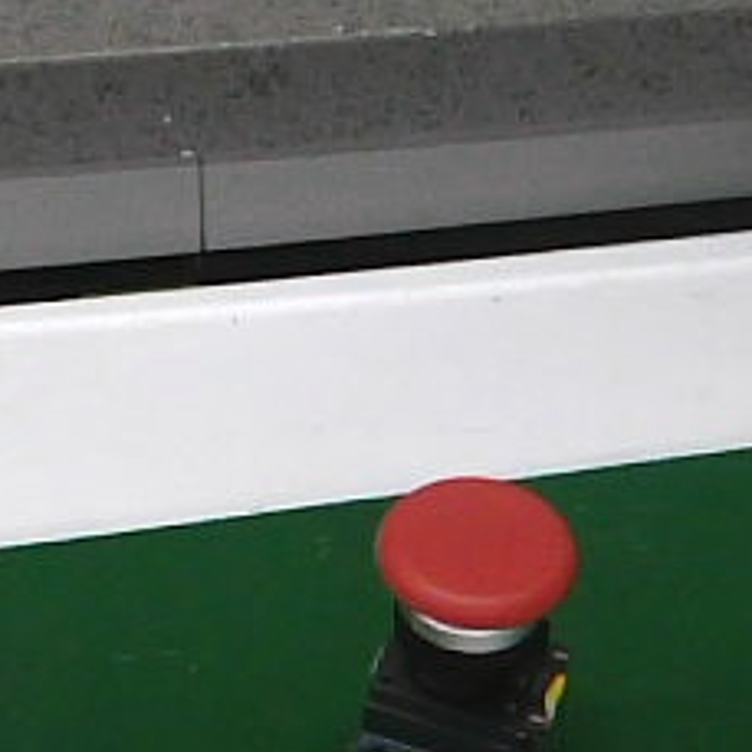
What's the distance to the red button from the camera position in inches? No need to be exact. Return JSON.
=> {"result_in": 12}
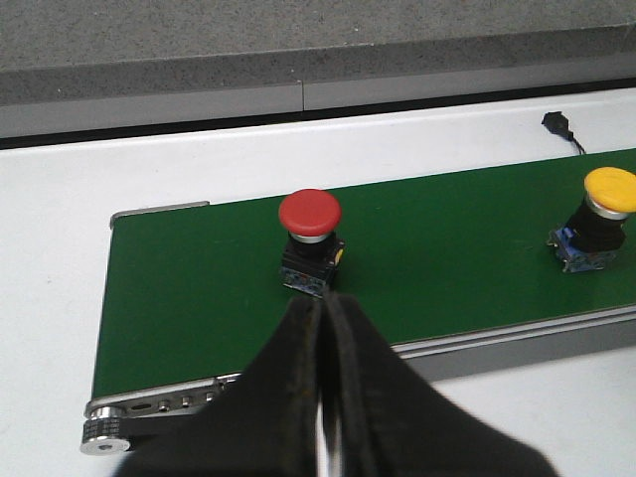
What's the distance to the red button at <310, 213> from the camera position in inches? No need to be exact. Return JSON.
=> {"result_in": 12}
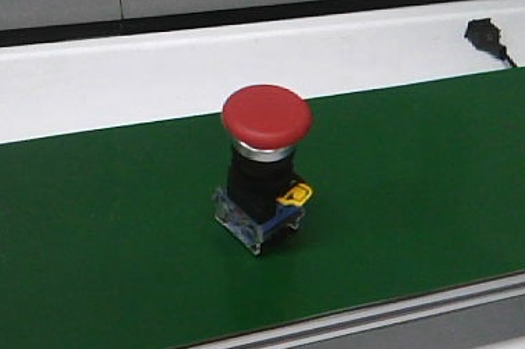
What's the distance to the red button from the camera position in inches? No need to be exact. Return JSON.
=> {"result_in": 11}
